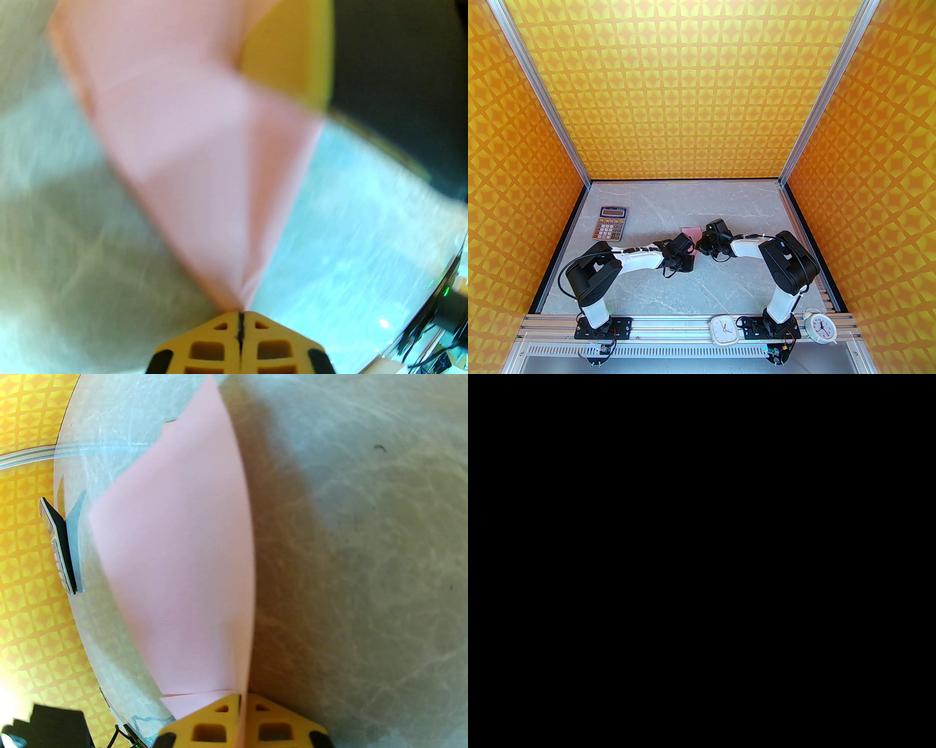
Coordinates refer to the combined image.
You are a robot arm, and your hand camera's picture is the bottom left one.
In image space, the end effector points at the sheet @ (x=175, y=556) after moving up.
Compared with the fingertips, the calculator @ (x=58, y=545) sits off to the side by 11.5 inches left.
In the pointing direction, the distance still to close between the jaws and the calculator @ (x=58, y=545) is 9.3 inches.
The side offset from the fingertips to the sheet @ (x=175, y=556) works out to 1.1 inches left.
